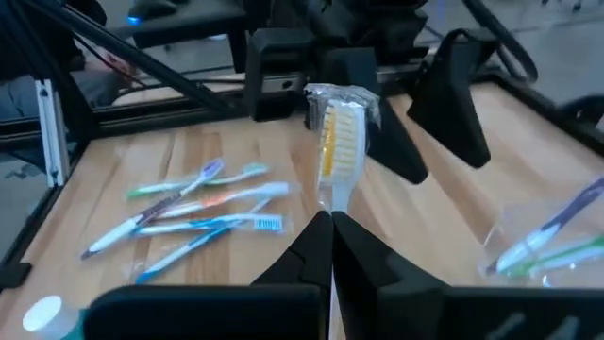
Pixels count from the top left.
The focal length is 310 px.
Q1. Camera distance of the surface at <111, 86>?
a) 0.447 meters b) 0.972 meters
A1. b

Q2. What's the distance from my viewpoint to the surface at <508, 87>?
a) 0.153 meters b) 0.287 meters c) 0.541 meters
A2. c

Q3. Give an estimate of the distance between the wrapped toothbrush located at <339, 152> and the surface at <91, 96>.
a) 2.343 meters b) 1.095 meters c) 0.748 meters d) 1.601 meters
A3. b

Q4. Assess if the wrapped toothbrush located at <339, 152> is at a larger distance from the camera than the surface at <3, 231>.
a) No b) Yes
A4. a

